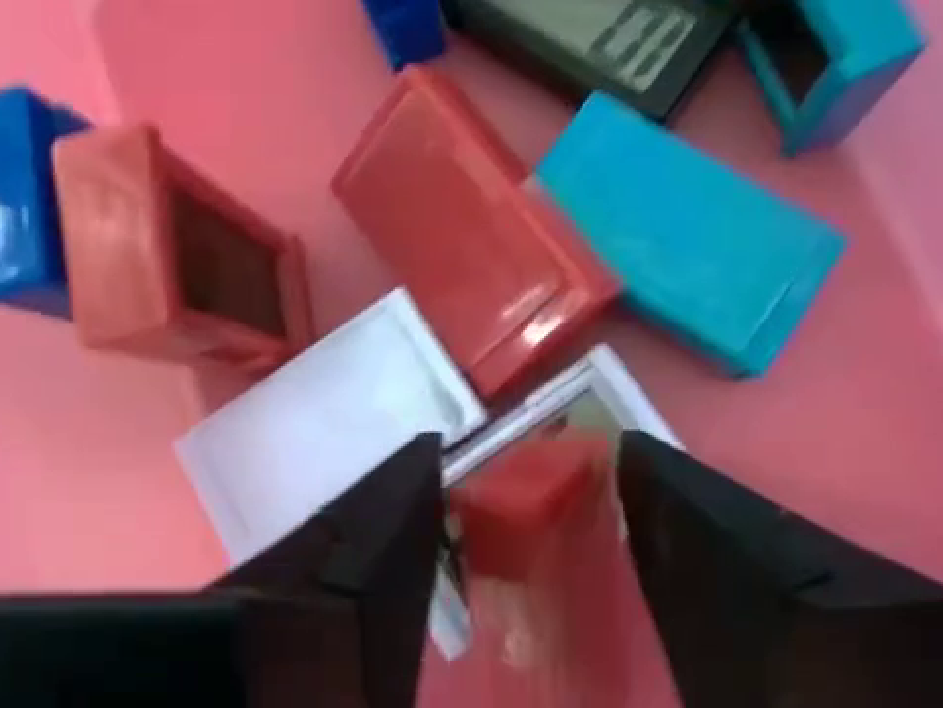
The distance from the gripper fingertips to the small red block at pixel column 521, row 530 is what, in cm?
1.5
